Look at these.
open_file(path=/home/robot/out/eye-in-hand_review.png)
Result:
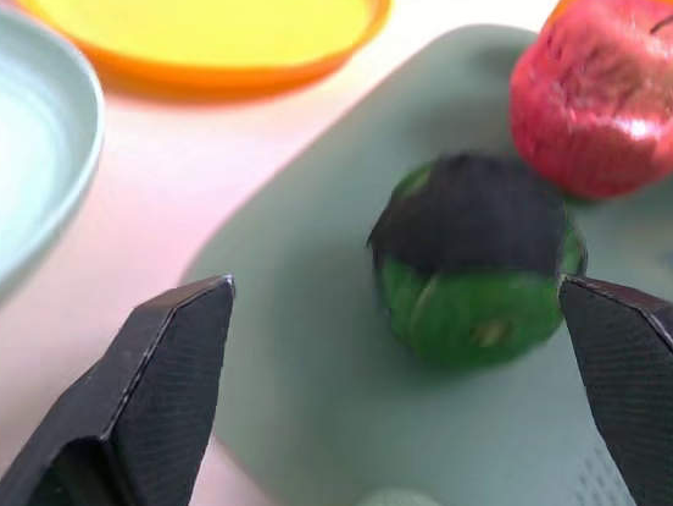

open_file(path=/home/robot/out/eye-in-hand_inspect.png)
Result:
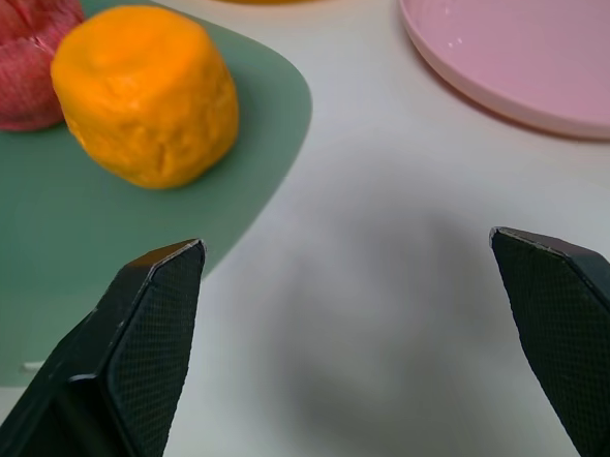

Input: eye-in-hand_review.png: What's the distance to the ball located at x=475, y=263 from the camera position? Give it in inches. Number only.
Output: 4.7
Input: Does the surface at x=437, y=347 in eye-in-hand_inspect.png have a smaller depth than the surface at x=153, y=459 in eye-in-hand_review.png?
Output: no
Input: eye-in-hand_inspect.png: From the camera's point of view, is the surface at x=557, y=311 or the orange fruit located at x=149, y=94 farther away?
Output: orange fruit located at x=149, y=94
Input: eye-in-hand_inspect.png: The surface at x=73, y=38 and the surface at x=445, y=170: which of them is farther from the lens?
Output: surface at x=445, y=170
